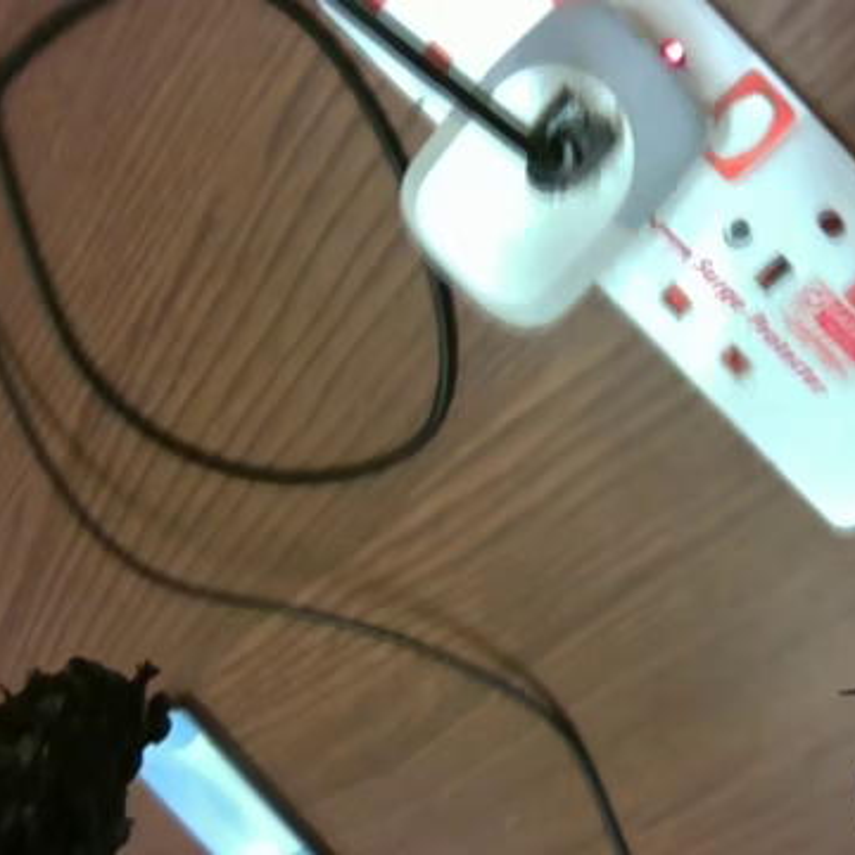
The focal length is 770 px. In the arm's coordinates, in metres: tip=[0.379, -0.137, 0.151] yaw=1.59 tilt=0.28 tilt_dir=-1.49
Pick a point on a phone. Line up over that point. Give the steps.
Phone: pixel (200, 775)
Where the gripper would land: (656, 353)
Error right in the picture ≈ -0.217 m
Error up in the picture ≈ -0.262 m
Picture right, in the arm's axes = (cos(yaw), sin(yaw)) = (cos(1.59), sin(1.59)) = (-0.019, 1.000)
Picture up, in the arm's axes = (-sin(yaw), cos(yaw)) = (-1.000, -0.019)
Move = error right × picture right + error up × picture up = -0.217 × (-0.019, 1.000) + (-0.262) × (-1.000, -0.019) = (0.266, -0.212) m
New position = tip + move = (0.379, -0.137) + (0.266, -0.212) = (0.645, -0.349) m
Length of the move = √(0.266² + (-0.212)²) = 0.340 m
Lined up before moving (within 0.02 m)? 0.340 ≥ 0.02, so no
